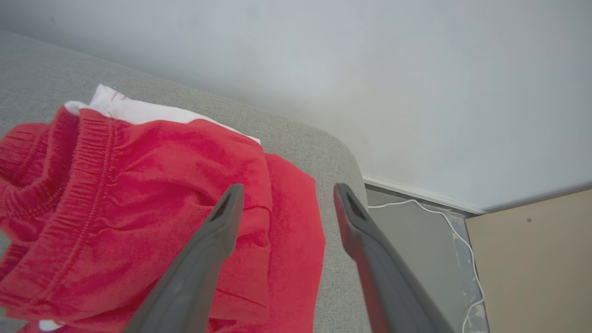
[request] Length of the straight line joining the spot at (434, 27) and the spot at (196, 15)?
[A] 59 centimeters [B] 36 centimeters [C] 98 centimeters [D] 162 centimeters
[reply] B
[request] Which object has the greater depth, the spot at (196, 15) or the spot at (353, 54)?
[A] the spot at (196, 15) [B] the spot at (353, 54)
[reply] B
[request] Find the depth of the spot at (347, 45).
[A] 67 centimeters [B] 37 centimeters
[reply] B
